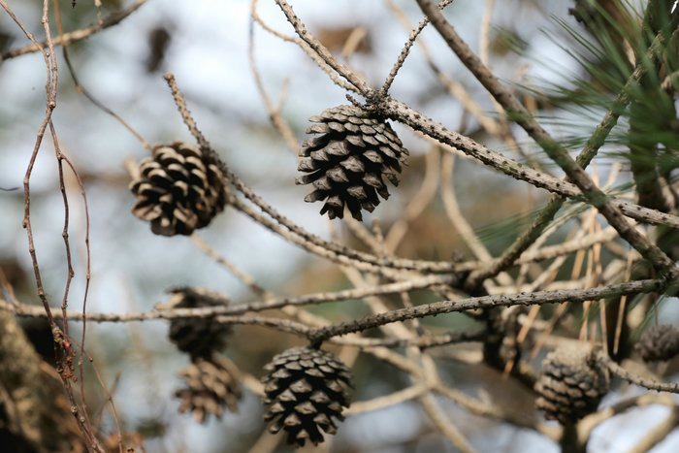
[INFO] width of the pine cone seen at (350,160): 5.0 cm
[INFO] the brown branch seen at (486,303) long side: 15.2 cm
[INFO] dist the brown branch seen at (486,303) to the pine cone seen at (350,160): 8.9 cm
